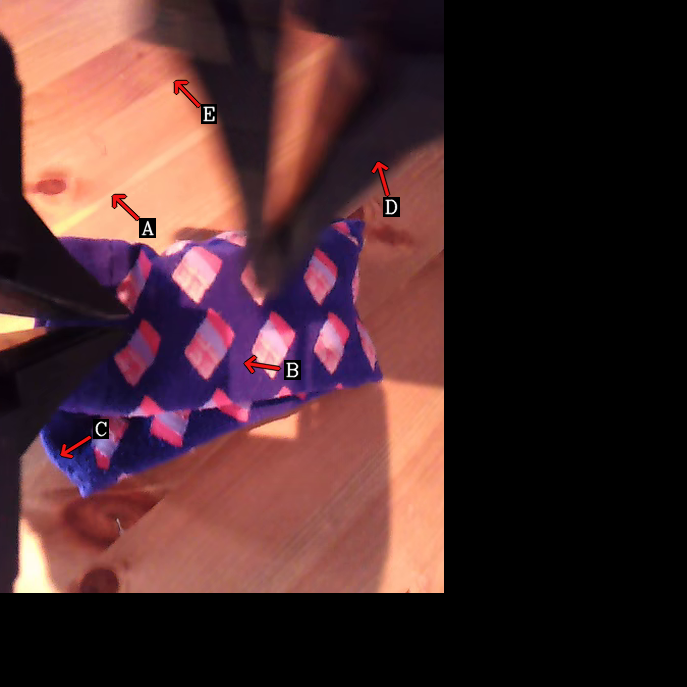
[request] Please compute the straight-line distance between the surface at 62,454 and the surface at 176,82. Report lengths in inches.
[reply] About 9.0 inches.
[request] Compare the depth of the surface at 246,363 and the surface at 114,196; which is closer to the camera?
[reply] The surface at 246,363.
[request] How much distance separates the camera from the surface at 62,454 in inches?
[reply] About 7.0 inches.
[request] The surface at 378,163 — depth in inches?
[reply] About 4.3 inches.
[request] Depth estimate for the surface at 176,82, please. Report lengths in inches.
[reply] About 11.6 inches.
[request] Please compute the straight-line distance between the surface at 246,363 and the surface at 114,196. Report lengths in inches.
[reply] About 5.5 inches.
